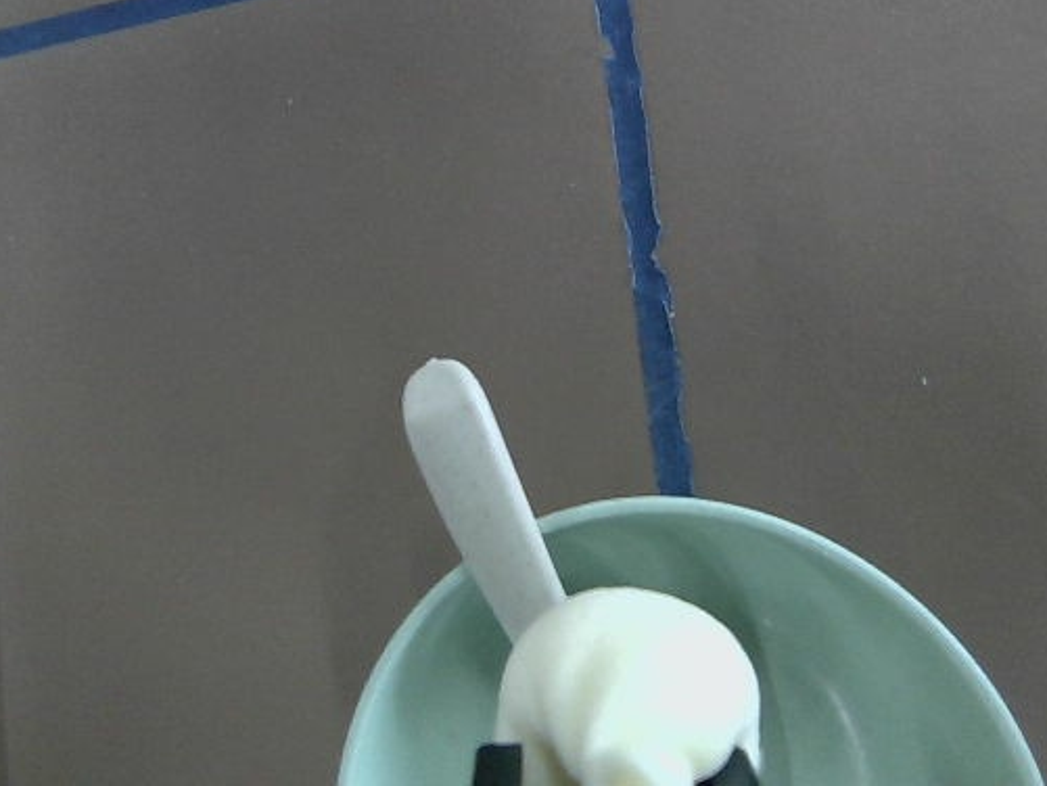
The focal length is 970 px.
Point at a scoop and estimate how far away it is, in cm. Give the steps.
Position in the image: (454, 435)
Edge pixels: (439, 514), (519, 482)
Span in the image = √((519 - 439)² + (514 - 482)²) = 86 px
Physical span ≈ 1.9 cm
Distance = focal length · physical span / span in the image = 970 · 1.9 / 86 = 21.4 cm
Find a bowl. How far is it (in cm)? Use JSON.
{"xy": [876, 701], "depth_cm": 21.0}
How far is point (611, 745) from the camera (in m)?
0.144
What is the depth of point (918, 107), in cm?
24.6
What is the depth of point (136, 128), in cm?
30.2
